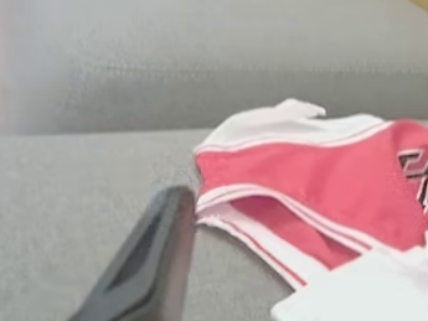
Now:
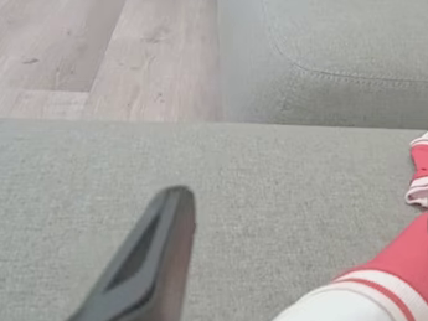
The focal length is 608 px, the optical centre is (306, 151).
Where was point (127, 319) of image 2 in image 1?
on the gripper
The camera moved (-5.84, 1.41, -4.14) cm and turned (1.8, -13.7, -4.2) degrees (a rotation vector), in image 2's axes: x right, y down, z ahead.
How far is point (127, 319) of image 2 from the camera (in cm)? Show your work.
Same point in image 1: it moves with the camera, so can't triangulate
Estimated depth ≈ 7.7 cm
